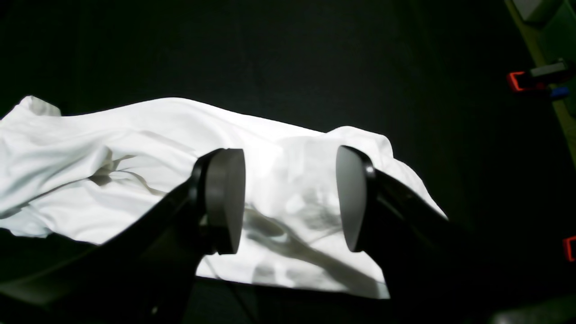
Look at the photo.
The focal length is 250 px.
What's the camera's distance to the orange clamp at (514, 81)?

361 mm

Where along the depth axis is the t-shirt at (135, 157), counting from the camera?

231 mm

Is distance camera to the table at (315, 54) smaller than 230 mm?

nope

